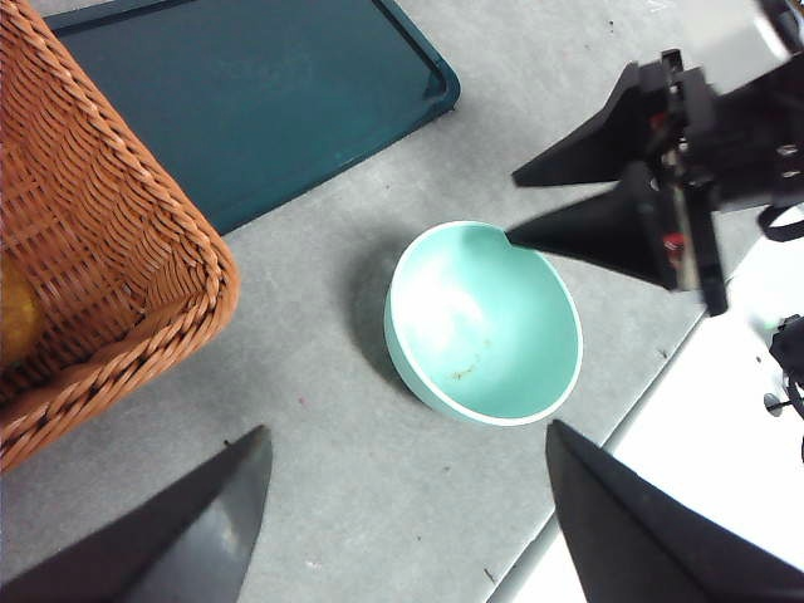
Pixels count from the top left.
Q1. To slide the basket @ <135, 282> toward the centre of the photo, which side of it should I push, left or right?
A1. left

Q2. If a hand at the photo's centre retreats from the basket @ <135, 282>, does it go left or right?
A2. right

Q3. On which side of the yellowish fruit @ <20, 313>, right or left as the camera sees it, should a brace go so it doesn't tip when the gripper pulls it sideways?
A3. right

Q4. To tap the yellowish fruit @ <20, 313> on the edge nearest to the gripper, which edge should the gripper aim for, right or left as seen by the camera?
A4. right

